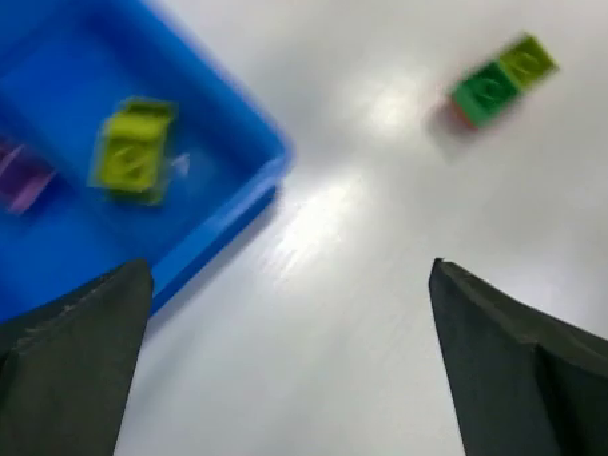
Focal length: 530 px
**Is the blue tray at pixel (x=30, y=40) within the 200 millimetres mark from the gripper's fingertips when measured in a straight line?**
No

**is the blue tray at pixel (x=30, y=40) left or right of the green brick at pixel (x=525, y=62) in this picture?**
Left

